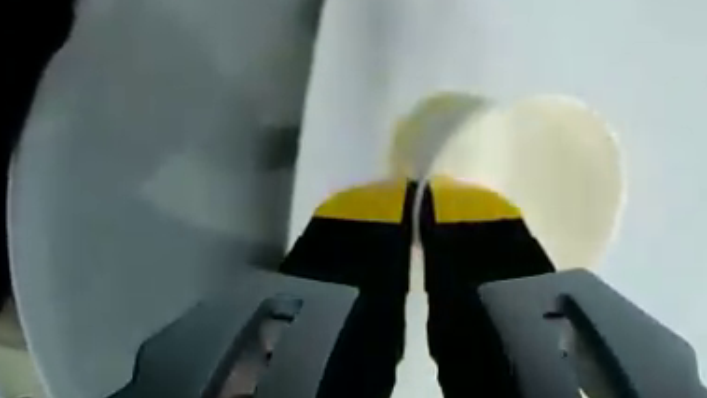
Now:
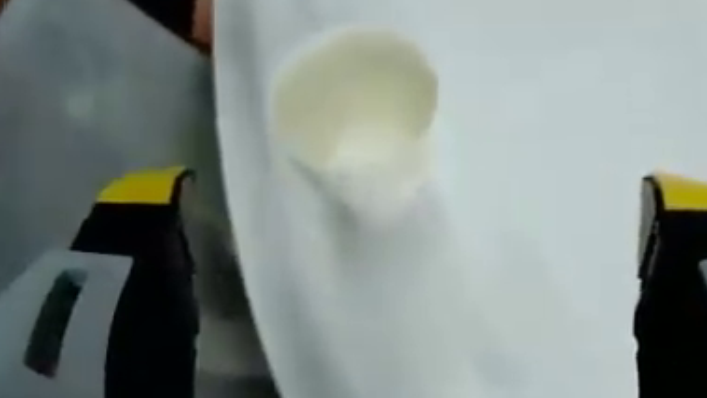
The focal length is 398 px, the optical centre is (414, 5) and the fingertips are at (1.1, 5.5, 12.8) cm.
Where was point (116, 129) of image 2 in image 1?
[214, 52]
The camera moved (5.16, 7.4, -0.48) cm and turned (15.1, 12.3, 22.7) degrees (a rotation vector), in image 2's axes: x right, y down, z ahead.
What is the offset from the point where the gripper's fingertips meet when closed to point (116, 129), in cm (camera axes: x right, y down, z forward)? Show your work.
Same point in image 1: (214, 52)
Lens distortion: too large to triangulate
Depth ≈ 20.8 cm
Right of the camera ≈ -20.7 cm
Down from the camera ≈ 8.6 cm
From the fingertips = (right, down, depth) - fingertips = (-20.7, 8.6, 20.8) - (1.1, 5.5, 12.8) = (-21.8, 3.1, 8.0) cm
Would closing now pinch that exact spot? no
